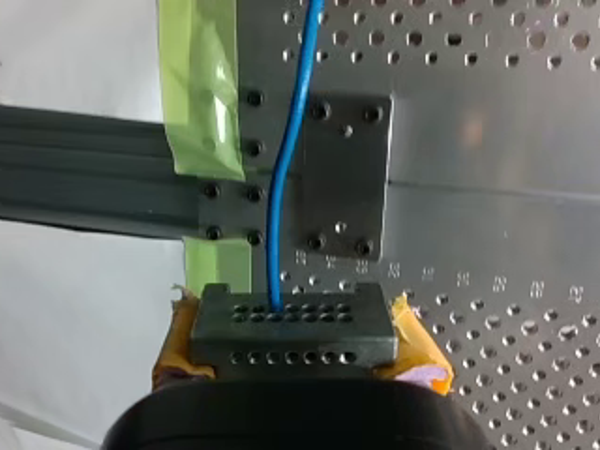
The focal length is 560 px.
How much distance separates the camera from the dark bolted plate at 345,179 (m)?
0.336 meters, roughly.
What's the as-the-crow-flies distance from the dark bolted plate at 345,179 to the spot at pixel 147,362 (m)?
Estimated: 0.220 meters.
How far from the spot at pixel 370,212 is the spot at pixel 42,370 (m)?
My estimate is 0.322 meters.
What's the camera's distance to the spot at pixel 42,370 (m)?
The spot at pixel 42,370 sits about 0.473 meters away.
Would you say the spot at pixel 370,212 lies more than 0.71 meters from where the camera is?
No.
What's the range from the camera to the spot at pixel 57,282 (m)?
Estimated at 0.436 meters.
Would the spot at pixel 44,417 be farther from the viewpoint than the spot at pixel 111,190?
Yes.
